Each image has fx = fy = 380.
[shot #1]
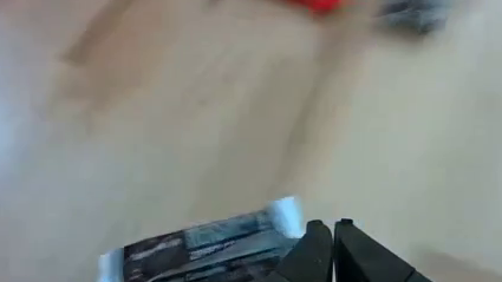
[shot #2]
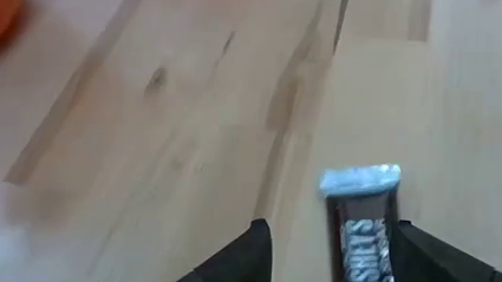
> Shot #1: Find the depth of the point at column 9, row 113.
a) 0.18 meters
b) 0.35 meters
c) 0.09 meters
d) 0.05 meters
a
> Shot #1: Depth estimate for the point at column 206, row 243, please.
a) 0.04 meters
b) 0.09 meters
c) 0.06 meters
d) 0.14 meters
d
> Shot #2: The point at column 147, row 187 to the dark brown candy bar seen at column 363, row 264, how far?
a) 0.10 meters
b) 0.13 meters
a
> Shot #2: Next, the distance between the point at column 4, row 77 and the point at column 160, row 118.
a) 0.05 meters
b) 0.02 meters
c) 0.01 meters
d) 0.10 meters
d
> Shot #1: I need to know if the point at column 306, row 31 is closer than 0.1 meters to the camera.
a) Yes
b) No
b
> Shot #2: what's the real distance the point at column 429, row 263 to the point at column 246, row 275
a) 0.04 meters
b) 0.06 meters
a
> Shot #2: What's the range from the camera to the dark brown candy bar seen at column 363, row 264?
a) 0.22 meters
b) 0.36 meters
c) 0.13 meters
c
